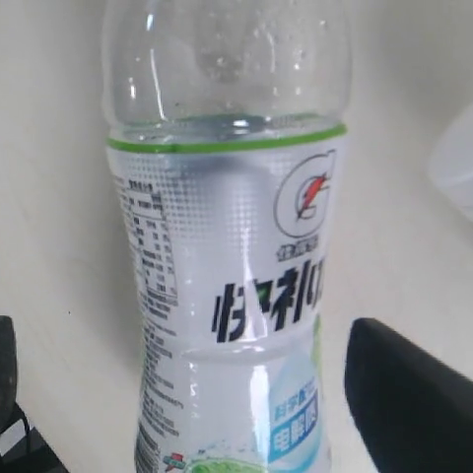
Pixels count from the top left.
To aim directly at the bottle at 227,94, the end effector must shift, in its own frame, up.
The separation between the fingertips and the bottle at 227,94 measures 98mm.
